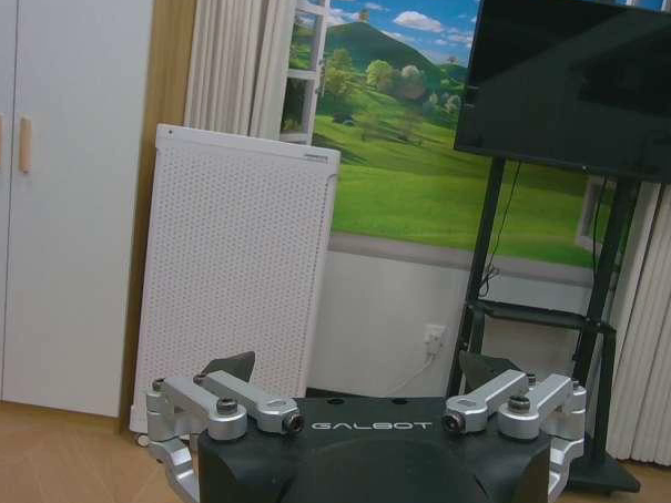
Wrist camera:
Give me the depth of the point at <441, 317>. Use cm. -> about 190.6 cm
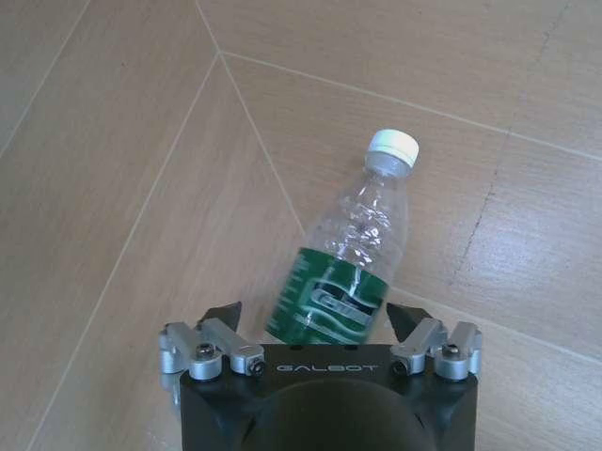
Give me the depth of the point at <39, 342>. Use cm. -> about 24.6 cm
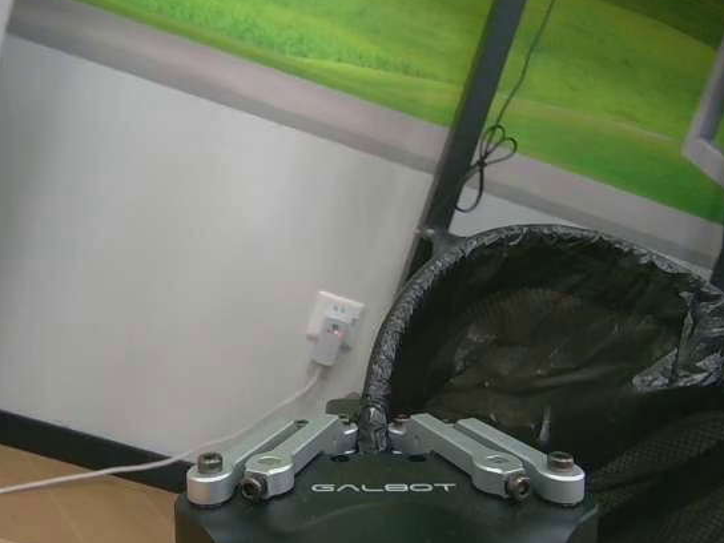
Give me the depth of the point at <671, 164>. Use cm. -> about 99.0 cm
